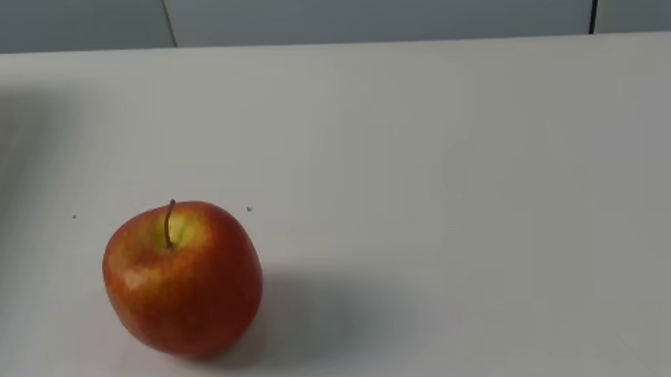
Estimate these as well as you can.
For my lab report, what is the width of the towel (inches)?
I can't spot any towel.
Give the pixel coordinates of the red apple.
(184, 281)
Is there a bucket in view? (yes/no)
No.
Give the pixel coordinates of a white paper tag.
This photo doesn't show any white paper tag.
